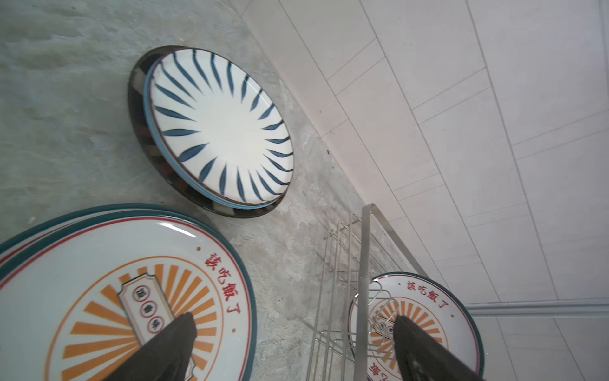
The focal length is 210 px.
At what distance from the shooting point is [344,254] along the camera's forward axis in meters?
0.422

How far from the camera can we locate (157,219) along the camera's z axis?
7.39 inches

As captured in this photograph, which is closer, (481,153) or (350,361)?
(350,361)

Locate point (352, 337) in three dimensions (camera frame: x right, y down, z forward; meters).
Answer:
(0.096, 0.216, 0.358)

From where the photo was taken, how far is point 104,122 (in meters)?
0.200

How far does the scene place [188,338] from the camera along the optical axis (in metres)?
0.084

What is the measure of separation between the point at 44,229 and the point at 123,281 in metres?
0.060

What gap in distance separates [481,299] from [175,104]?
1001 millimetres

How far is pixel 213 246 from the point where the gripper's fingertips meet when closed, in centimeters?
14.9

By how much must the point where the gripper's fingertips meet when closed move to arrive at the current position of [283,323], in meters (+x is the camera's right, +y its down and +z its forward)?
(-0.015, 0.096, 0.176)

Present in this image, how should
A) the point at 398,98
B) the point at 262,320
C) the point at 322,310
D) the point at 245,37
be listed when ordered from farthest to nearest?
the point at 398,98
the point at 245,37
the point at 322,310
the point at 262,320

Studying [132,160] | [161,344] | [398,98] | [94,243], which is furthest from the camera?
[398,98]

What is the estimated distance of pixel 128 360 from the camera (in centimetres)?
6.5

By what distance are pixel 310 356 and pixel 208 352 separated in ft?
0.446

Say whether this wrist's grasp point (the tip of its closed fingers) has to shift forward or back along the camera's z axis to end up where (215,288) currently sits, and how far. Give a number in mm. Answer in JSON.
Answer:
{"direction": "forward", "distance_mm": 121}

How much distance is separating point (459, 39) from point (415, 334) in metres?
0.525

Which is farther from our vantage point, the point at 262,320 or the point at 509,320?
the point at 509,320

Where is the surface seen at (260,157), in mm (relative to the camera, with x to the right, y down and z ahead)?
(-49, -57, 299)

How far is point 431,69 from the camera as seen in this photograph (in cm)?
43.4

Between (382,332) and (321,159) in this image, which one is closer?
(382,332)

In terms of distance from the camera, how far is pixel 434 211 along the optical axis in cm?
60.4

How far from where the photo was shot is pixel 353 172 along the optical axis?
61.7cm

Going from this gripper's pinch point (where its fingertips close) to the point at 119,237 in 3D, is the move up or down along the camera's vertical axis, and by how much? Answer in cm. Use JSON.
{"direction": "up", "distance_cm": 2.3}

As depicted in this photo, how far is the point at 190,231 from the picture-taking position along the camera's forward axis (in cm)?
20.7

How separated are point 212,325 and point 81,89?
9.46 inches

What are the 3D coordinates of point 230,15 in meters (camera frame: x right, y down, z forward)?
(-0.122, -0.325, 0.399)

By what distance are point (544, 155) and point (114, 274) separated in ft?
2.394
